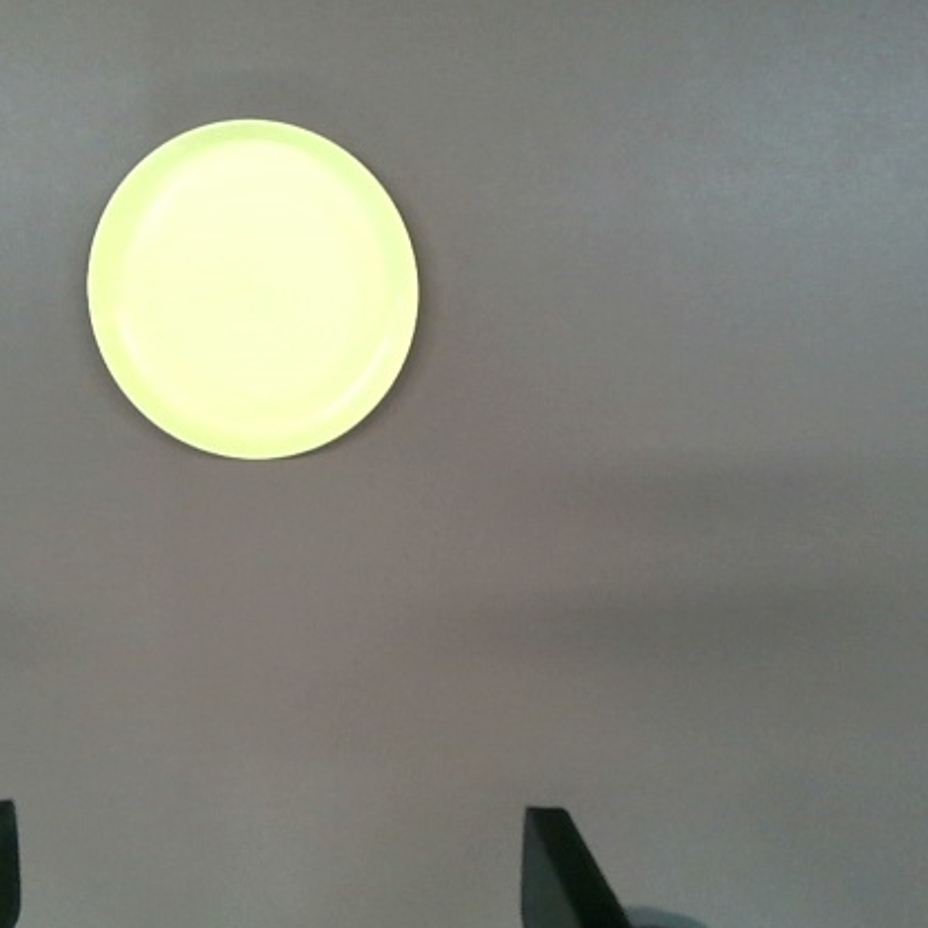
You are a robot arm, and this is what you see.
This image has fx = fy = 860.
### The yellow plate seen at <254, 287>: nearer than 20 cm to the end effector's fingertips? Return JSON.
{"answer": false}

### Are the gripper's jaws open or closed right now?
Open

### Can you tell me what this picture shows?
A round, pale yellow-green plate lies on a plain grey surface, with dark gripper fingers showing at the bottom edge.

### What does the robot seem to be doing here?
Possibly reaching for a plate

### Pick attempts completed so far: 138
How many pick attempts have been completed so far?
138 pick attempts

